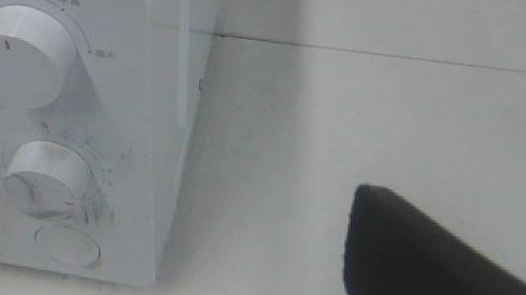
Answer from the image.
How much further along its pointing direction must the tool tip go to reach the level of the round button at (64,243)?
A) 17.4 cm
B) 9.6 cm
A
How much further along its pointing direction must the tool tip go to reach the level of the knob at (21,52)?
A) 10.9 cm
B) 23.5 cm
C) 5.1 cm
A
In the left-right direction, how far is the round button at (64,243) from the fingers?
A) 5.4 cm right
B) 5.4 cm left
B
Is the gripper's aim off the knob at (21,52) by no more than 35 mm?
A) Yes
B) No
B
